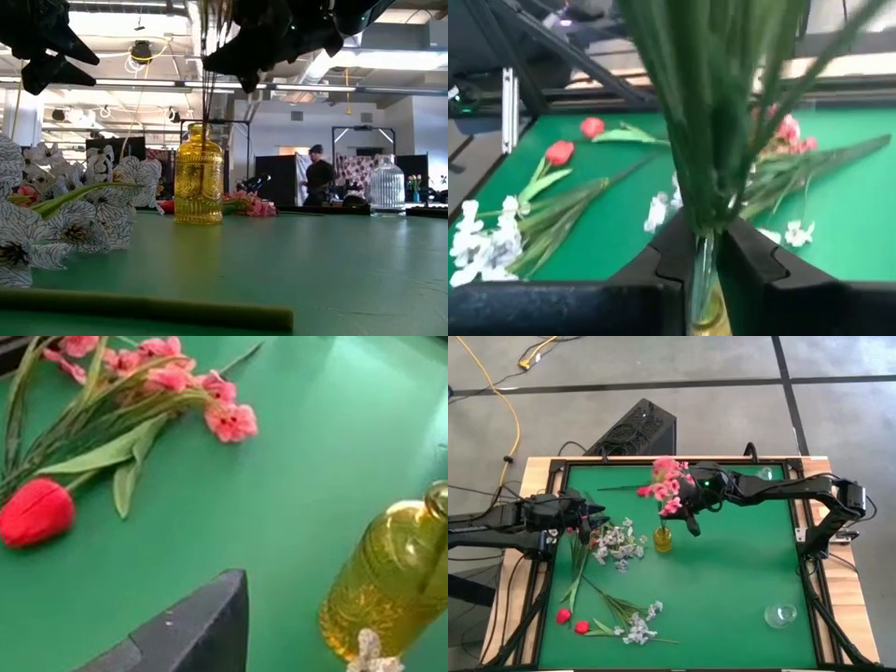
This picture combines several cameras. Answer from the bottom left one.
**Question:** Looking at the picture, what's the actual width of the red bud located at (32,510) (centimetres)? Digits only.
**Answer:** 4.6

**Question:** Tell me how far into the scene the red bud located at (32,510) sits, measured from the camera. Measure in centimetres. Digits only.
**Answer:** 31.6

